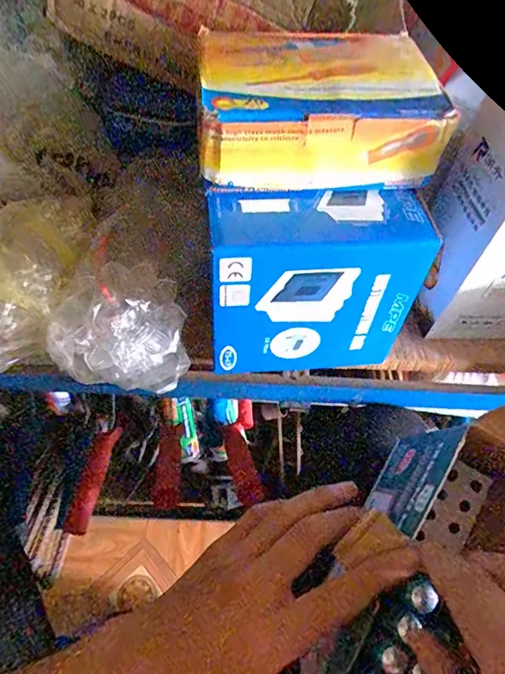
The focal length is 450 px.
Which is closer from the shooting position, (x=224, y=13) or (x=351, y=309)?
(x=351, y=309)

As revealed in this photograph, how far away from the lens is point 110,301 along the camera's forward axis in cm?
36.2

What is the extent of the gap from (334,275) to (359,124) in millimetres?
106

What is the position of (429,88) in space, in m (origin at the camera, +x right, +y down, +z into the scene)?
(0.133, -0.186, 0.336)

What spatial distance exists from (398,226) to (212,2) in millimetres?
294

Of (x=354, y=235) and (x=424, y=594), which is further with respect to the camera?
(x=354, y=235)

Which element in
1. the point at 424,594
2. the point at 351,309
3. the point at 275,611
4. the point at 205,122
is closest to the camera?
the point at 424,594

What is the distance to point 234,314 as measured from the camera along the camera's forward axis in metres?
0.356

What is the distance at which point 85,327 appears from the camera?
0.361 meters

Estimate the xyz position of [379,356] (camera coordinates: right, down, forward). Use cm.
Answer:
(12.2, 1.9, 43.1)

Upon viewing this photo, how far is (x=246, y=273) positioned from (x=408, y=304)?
0.144 m

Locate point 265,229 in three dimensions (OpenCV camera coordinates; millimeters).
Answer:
(9, -76, 319)

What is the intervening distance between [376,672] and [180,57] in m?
0.534

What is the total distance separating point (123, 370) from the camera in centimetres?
38.0

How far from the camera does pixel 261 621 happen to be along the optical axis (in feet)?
0.801

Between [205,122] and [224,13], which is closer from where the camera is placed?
[205,122]

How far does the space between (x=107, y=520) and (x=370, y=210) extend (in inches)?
36.74

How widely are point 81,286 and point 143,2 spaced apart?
291mm

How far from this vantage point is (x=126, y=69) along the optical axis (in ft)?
1.541

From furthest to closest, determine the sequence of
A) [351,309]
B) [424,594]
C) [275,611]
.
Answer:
[351,309] > [275,611] > [424,594]

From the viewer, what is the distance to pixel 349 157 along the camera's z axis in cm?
33.1

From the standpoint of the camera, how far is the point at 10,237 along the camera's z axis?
37.6cm

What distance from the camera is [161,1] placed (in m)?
0.432
